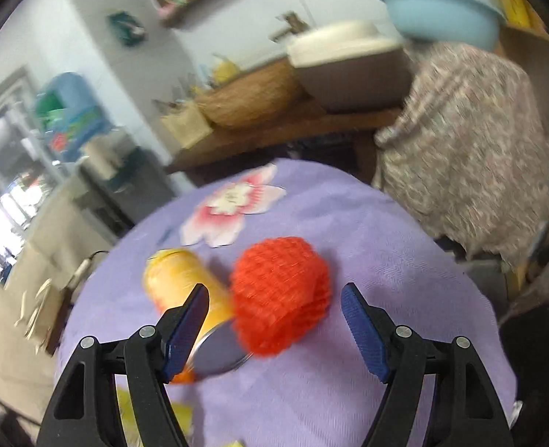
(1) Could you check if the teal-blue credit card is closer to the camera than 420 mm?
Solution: This photo doesn't show any teal-blue credit card.
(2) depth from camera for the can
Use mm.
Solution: It's about 169 mm away.
